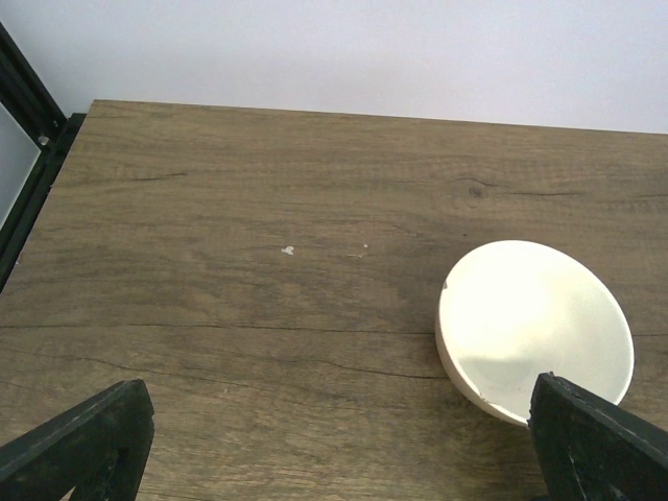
Estimate the camera's range to pixel <18, 372>. Round it.
Answer: 0.28 meters
Compute the norm of the vector from pixel <310, 117> to pixel <230, 22>. Round it.
Answer: 0.11 meters
Seen from the camera, which is farther off, pixel <297, 123> or pixel <230, 22>?
Answer: pixel <297, 123>
In this picture, how far from the camera is pixel <37, 134>? Round it.
Answer: 0.42 meters
What's the length of the vector from pixel <594, 113> to pixel <403, 123>? Round it.
Answer: 0.19 meters
For this image, determine the depth of pixel <594, 113>. Round it.
Answer: 0.41 meters
I need the actual distance from pixel <297, 123> to pixel <37, 134>, not the on-screen one. Round it.
Answer: 0.27 meters
